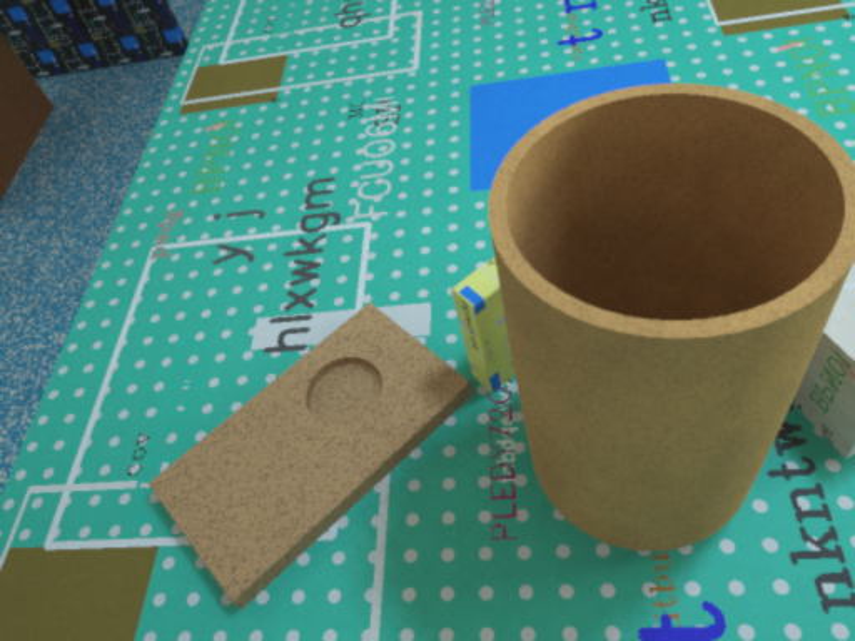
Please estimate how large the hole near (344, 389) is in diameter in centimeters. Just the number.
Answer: 4
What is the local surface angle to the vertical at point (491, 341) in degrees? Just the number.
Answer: 0
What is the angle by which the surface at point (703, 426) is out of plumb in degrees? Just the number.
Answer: 0
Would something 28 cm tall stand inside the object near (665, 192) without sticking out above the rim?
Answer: no
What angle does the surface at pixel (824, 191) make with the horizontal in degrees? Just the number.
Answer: 90
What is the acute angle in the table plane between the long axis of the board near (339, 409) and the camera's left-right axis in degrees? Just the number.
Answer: 43
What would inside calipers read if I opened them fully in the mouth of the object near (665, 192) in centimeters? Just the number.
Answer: 8
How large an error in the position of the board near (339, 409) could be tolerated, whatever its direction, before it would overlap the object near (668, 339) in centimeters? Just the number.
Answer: 3
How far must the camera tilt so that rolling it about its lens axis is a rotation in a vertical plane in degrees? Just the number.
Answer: 51
